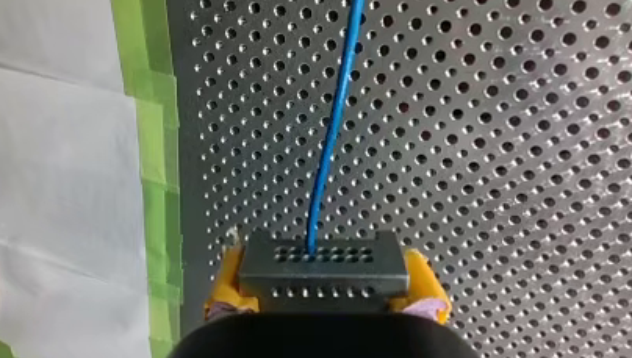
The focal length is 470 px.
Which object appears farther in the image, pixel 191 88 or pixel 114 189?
pixel 114 189

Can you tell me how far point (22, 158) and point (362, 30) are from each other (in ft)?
1.27

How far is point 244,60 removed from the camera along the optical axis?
1.246ft

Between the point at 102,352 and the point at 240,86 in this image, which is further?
the point at 102,352

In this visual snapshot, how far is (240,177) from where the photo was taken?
16.94 inches

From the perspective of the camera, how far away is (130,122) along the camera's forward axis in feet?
1.43

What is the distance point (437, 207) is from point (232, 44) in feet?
0.70

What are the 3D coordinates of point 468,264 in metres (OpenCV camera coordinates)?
(0.133, 0.075, 0.409)

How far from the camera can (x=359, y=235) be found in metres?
0.43

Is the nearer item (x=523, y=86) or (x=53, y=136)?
(x=523, y=86)

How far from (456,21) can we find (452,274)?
8.45 inches

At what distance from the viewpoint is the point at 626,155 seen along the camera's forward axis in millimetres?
337

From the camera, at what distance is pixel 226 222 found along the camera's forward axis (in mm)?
458

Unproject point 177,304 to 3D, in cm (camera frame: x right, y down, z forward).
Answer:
(-15.6, 14.1, 52.8)

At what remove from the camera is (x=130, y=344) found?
58.4cm

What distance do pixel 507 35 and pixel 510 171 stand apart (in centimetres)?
10.2

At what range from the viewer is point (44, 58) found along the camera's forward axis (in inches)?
17.00
